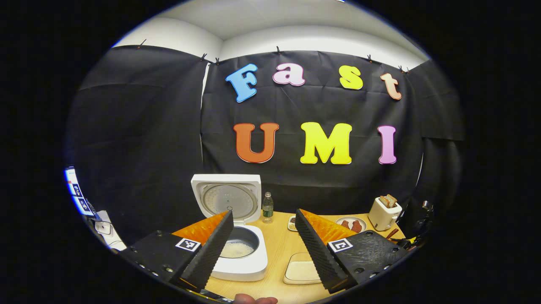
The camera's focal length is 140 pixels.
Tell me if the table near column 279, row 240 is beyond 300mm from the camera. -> Yes.
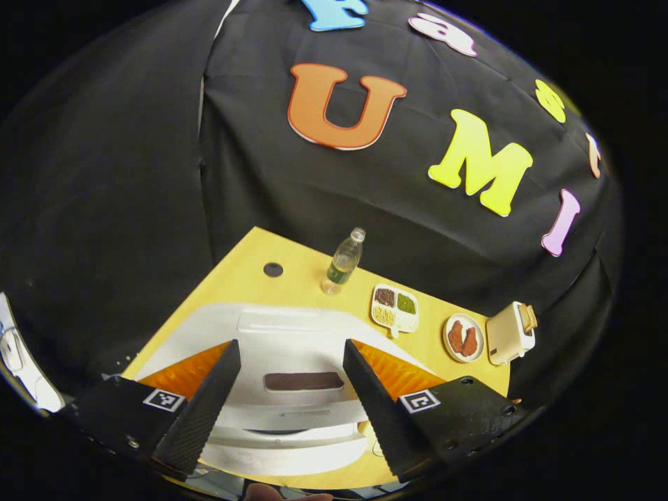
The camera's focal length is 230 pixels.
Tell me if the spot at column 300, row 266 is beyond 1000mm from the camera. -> No.
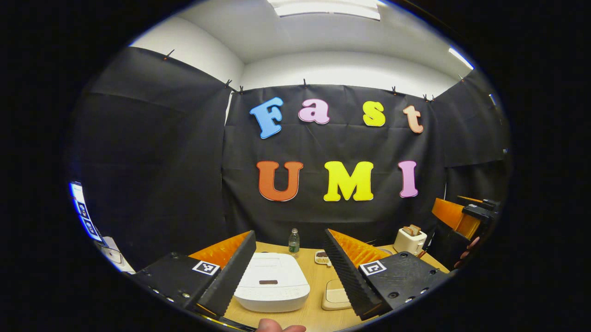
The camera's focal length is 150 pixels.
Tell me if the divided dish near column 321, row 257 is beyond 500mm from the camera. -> Yes.
